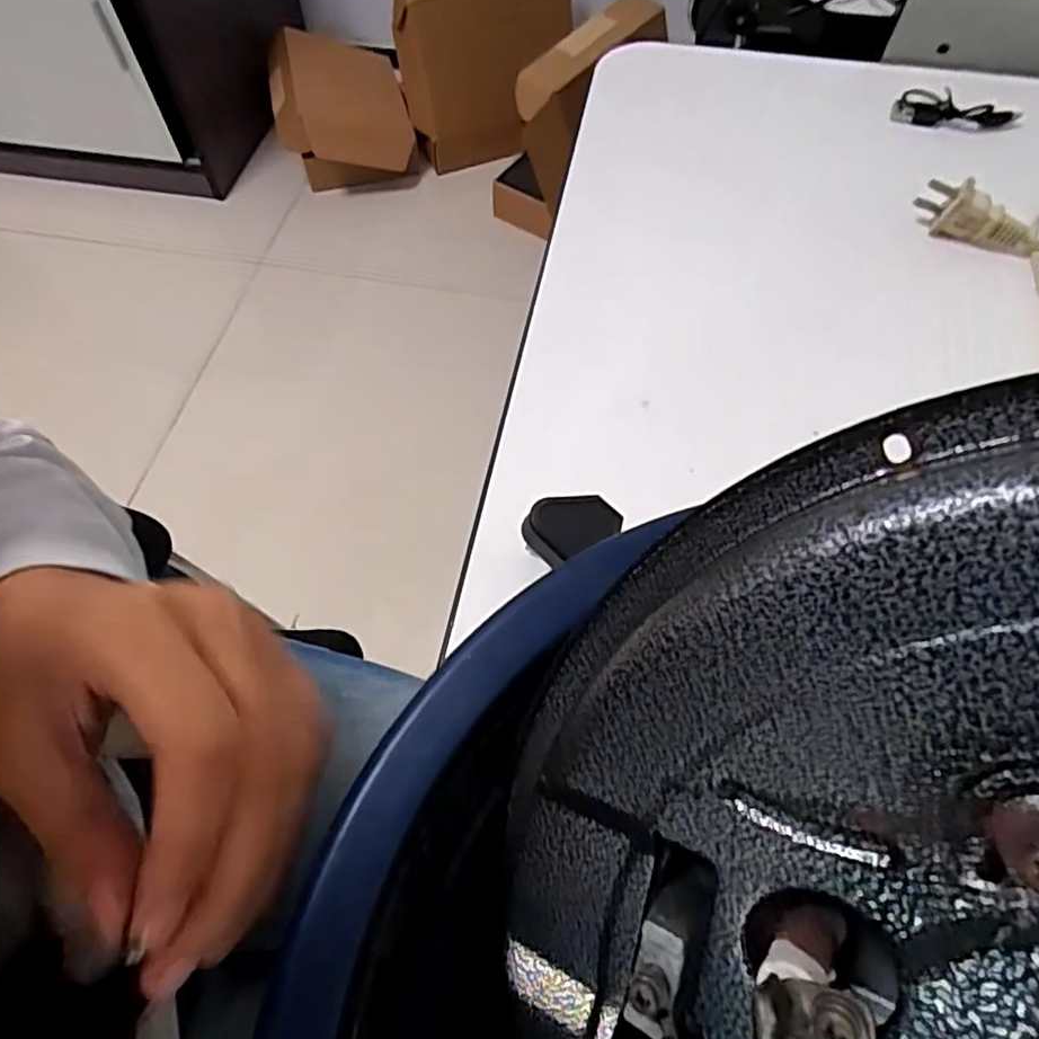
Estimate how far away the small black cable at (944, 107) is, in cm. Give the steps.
Edges: (892, 105), (1020, 113)
Real size: about 8.0 cm
Apparent size = sqrt((1020 - 892)^2 + (113 - 105)^2) = 128 px
Focal length: about 690 px
Depth = focal length * real size / apparent size = 690 * 8.0 / 128 = 43.1 cm
